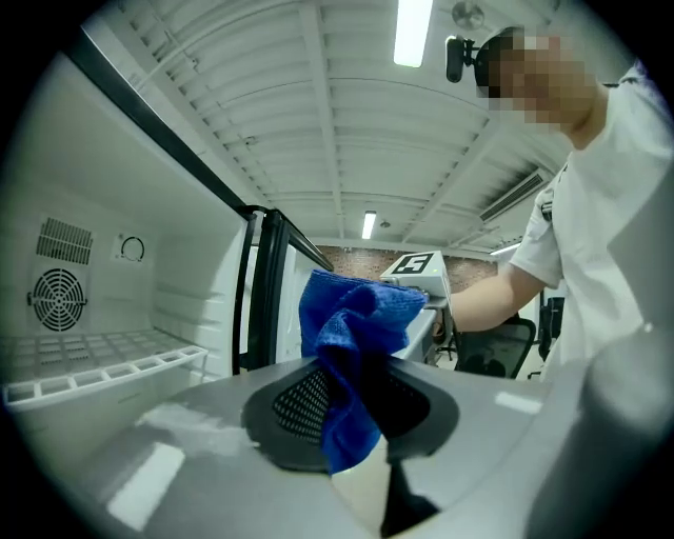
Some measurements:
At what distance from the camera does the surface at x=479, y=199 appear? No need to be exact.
Close to 2.1 m.
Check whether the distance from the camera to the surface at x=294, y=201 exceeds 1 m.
yes
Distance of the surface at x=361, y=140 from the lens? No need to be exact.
Close to 1.6 m.
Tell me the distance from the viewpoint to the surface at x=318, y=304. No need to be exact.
Depth: 0.1 m.
